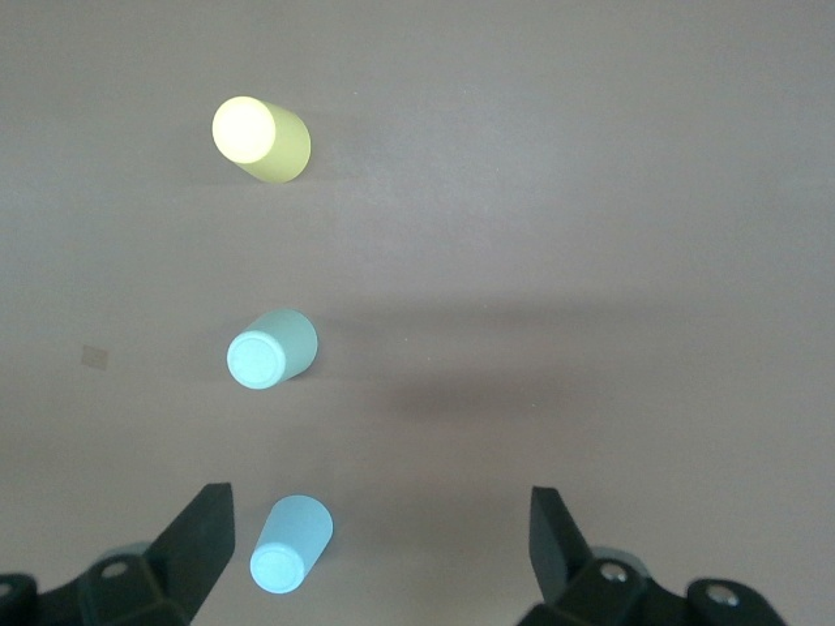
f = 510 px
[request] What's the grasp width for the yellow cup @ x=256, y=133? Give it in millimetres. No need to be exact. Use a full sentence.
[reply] From the image, the width of the yellow cup @ x=256, y=133 is estimated at 63 millimeters.
